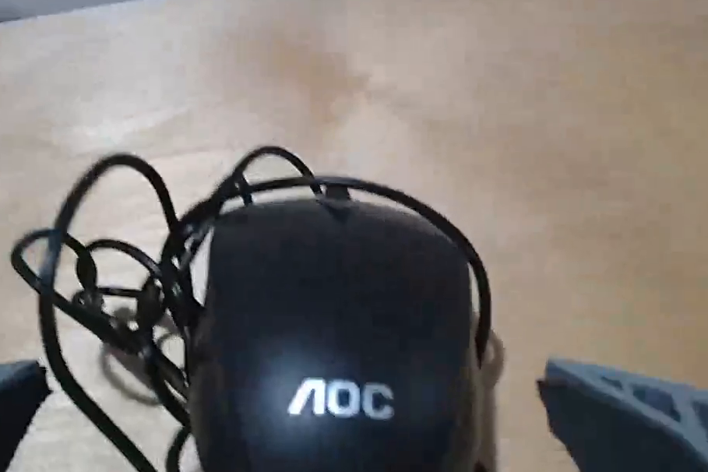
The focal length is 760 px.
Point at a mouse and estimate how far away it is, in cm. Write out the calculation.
Location: (332, 338)
Edge pixels: (187, 394), (477, 384)
Apparent size = sqrt((477 - 187)^2 + (394 - 384)^2) = 290 px
True size: about 5.1 cm
Depth = focal length * true size / apparent size = 760 * 5.1 / 290 = 13.4 cm
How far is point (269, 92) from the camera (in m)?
0.317
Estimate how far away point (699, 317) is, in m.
0.181
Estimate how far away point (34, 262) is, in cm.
23.8
